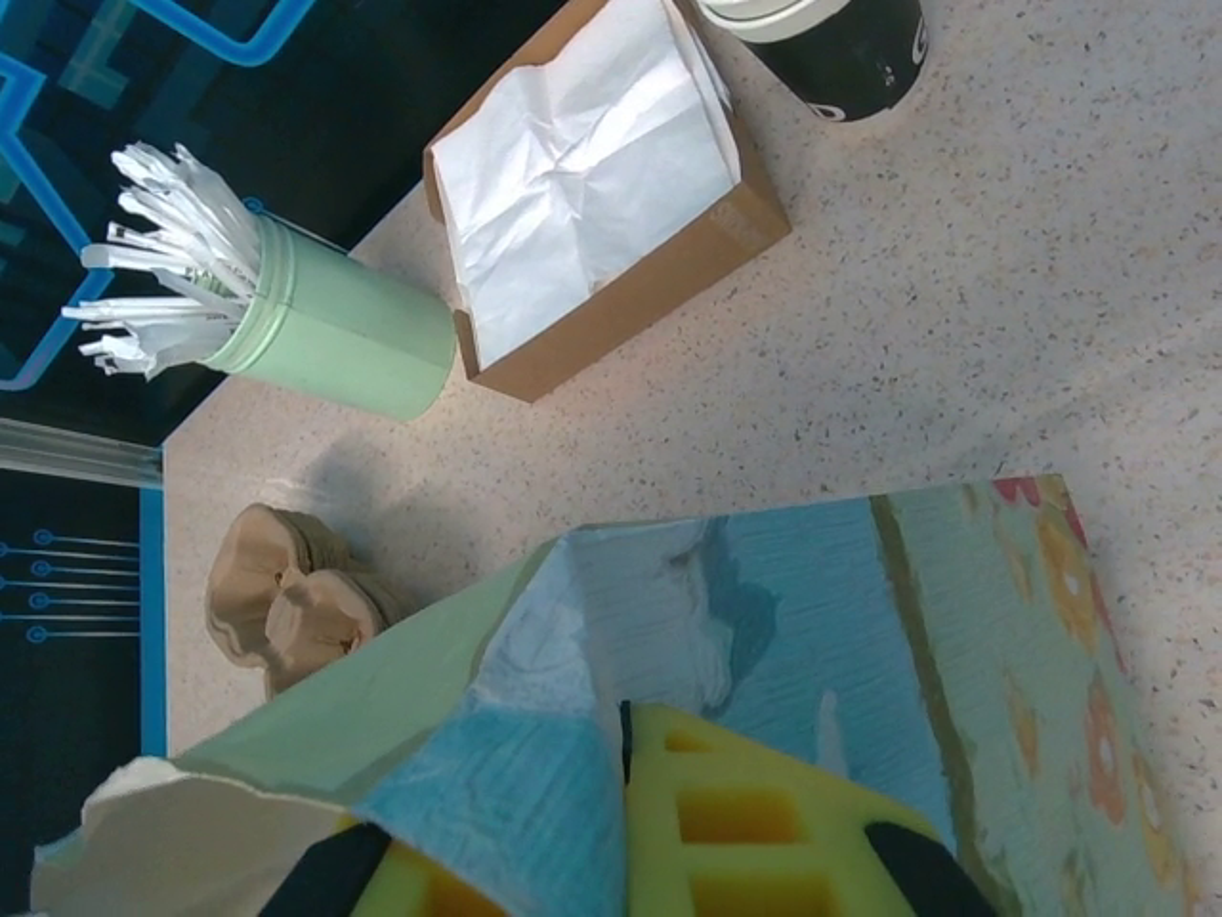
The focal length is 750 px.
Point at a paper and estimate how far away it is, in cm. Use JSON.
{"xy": [596, 151], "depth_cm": 45.7}
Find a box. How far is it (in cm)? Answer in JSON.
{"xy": [745, 220], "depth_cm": 39.3}
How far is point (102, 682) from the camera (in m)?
0.79
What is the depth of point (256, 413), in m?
0.75
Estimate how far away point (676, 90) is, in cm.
42.9
